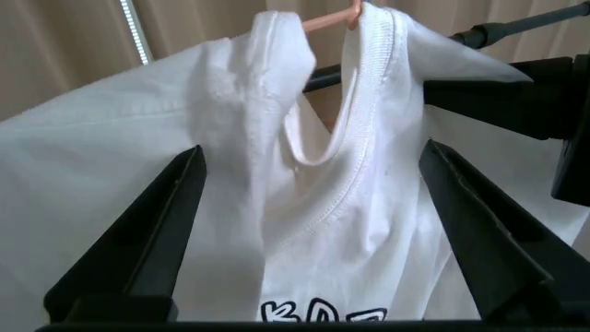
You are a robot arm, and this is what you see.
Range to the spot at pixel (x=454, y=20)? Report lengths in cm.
62.6

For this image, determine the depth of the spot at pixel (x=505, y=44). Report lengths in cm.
77.4

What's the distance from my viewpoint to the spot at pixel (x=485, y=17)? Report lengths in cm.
65.8

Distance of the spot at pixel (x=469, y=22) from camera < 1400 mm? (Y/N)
Y

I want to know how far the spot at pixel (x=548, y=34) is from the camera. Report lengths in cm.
82.5

